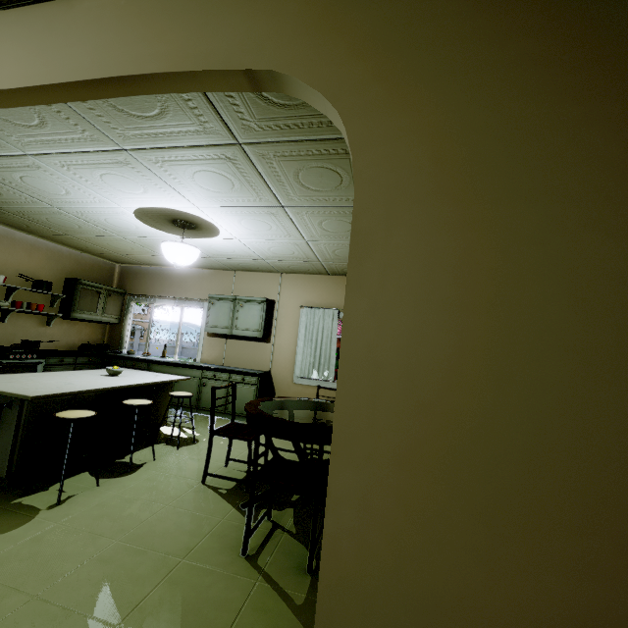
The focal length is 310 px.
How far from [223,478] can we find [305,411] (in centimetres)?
294

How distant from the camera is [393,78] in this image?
1.00 m

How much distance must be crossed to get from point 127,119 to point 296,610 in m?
3.17

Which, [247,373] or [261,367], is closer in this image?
[247,373]

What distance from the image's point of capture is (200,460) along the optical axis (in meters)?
3.56

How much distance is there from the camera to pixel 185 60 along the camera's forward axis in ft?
3.91

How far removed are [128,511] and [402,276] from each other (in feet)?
9.18

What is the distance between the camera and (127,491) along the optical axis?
107 inches

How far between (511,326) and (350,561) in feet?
2.52

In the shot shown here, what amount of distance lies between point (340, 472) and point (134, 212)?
13.3 ft

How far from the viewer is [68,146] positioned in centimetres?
254

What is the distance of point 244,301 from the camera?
19.6 feet

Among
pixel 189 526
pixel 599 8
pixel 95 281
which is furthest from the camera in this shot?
pixel 95 281

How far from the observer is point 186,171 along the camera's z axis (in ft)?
8.96

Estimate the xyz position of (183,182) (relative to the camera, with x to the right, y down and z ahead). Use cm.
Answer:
(-121, -123, 293)

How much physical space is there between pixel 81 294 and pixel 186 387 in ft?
9.78

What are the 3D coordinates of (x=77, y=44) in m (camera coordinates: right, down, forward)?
(-1.00, -1.14, 1.33)

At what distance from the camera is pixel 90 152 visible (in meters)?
2.59

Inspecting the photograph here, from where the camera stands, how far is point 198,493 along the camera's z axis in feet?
9.26

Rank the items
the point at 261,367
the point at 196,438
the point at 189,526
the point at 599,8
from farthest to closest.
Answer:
the point at 261,367 > the point at 196,438 > the point at 189,526 > the point at 599,8

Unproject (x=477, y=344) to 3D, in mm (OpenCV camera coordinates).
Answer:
(442, 84, 849)

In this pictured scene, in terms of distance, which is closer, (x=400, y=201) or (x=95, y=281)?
(x=400, y=201)

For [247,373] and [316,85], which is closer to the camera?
[316,85]
